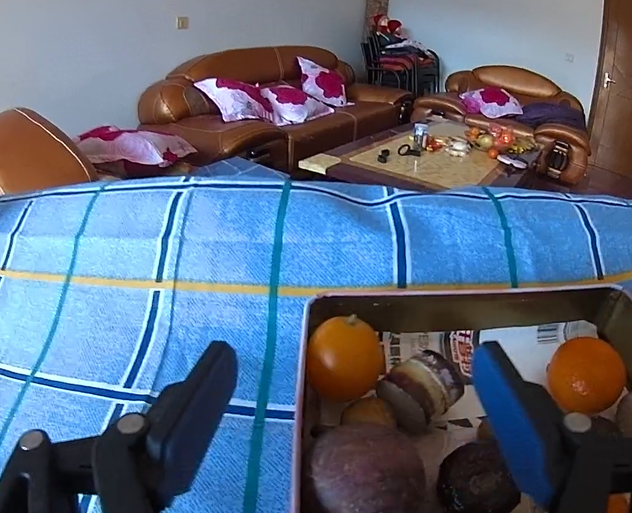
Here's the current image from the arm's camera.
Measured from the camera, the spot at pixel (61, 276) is 0.235 m away.
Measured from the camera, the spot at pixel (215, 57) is 2.278 m away.
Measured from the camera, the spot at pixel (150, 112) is 2.063 m away.
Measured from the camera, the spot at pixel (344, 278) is 0.231 m away.
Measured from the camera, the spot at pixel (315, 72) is 2.713 m away.
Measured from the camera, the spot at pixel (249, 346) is 0.215 m away.
